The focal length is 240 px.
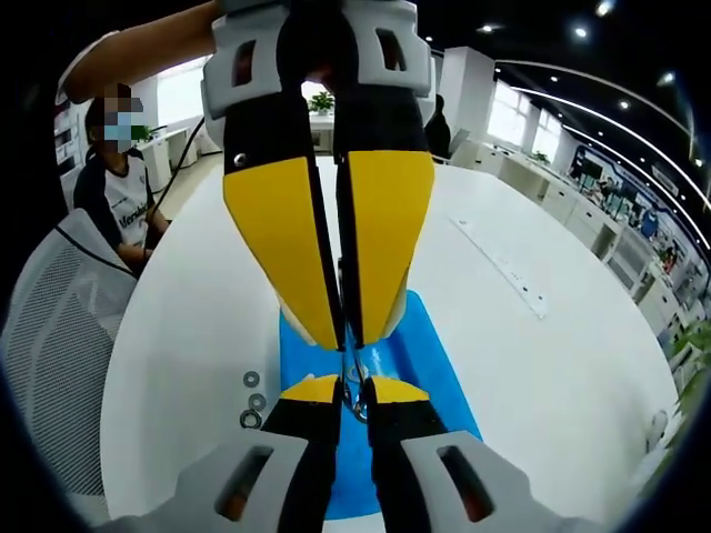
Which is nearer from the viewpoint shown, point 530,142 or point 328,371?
point 328,371

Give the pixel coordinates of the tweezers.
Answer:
(352, 382)

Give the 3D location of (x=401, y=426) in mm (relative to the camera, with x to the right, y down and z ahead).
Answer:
(14, 51, 64)

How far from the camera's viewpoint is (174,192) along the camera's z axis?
2198 millimetres

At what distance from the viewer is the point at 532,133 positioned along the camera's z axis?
3431 mm

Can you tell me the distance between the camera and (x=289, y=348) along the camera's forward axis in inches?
6.69

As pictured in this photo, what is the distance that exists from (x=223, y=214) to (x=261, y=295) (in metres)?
0.238

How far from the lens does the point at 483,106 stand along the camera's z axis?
9.853 feet

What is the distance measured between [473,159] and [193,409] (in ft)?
13.819

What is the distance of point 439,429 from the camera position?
0.199 feet

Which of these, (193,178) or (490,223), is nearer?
(490,223)

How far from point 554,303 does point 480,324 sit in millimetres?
191

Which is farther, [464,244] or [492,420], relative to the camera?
[464,244]

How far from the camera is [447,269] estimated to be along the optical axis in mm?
329

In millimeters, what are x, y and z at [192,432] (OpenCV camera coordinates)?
(-139, 135, 126)

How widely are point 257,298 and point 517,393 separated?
1.015 ft

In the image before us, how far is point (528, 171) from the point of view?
2.127 m

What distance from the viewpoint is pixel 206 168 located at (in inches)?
114.32

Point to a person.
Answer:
(110, 190)
